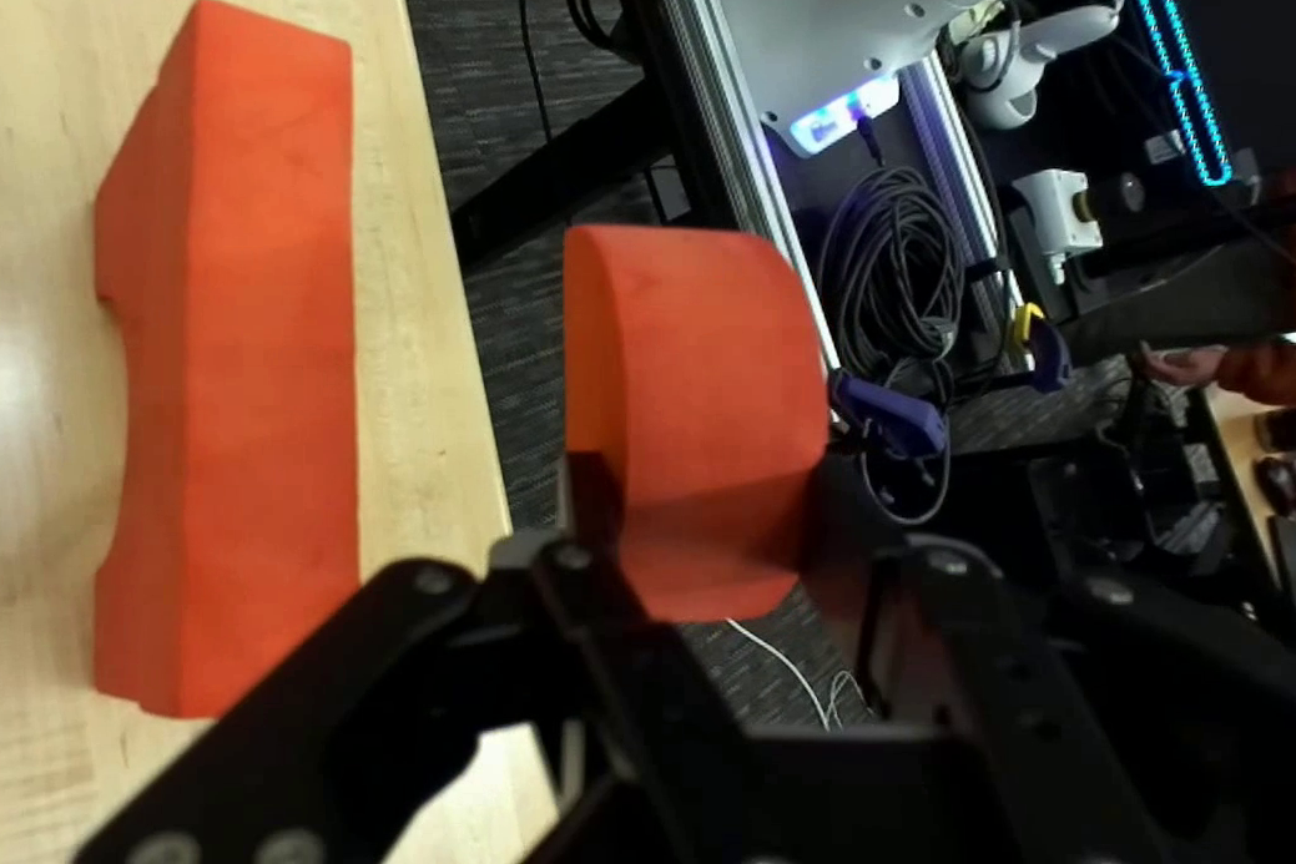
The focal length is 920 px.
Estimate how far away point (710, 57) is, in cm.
62.2
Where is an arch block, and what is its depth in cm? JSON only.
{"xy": [267, 364], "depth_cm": 19.4}
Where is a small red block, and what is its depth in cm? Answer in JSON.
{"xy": [712, 379], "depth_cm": 15.7}
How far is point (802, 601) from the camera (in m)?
2.006
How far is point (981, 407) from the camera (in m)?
2.680
